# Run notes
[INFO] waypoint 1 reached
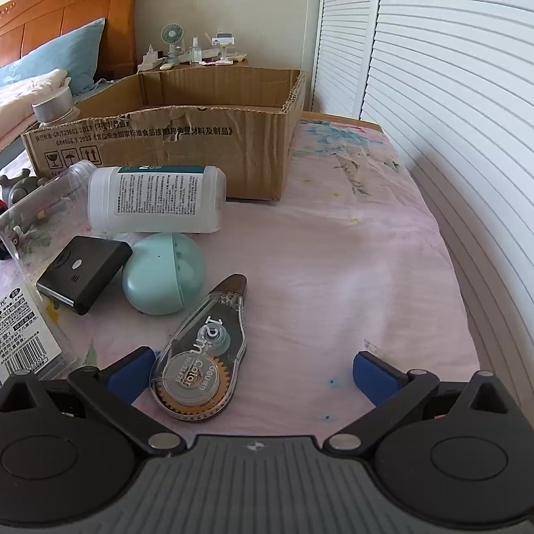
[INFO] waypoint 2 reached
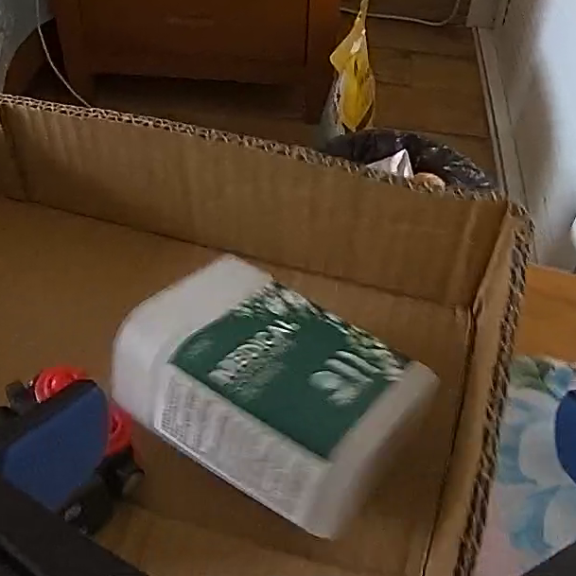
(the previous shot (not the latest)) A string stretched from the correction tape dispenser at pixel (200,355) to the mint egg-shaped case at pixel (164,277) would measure 5.0 cm.
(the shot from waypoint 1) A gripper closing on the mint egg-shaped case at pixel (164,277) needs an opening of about 4.9 cm.
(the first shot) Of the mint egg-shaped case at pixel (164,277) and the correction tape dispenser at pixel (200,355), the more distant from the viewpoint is the mint egg-shaped case.
